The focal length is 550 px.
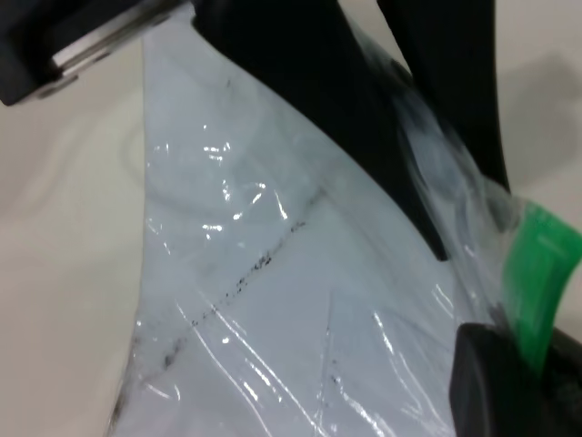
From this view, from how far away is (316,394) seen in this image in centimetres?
25.5

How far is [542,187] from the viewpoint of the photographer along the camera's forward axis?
0.797 ft

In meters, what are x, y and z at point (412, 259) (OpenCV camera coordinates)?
(0.057, 0.017, 0.252)

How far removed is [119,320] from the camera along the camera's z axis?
0.973 ft

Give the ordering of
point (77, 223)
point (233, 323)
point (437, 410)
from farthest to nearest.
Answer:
point (77, 223), point (233, 323), point (437, 410)

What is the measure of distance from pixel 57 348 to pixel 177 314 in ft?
0.240

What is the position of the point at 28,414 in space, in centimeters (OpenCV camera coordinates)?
(-13.9, 10.3, 30.2)

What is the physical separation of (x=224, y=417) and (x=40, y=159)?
188mm

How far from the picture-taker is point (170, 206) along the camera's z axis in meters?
0.302

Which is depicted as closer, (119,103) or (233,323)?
(233,323)

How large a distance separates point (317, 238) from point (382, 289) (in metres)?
0.040

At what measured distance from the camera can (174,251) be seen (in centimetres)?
29.6

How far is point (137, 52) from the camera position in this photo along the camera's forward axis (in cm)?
32.8

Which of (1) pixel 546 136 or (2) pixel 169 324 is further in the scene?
(2) pixel 169 324

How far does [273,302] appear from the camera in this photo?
272 mm

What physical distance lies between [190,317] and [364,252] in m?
0.096

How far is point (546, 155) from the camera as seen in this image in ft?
0.804

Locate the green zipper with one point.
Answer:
[541, 264]
